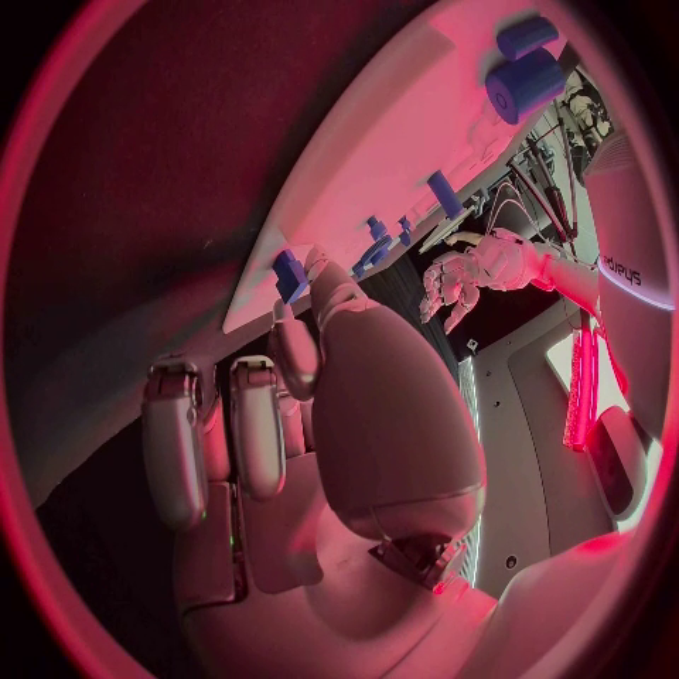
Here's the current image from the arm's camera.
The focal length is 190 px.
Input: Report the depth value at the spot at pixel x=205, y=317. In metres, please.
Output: Around 0.134 m
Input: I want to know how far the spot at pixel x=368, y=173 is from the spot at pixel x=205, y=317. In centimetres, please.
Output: Around 14.3 cm
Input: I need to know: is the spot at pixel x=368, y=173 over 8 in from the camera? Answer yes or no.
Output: No
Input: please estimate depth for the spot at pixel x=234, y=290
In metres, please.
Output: Around 0.135 m
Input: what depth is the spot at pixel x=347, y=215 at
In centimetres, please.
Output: Around 11.8 cm
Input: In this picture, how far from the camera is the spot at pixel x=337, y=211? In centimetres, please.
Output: Around 10.4 cm
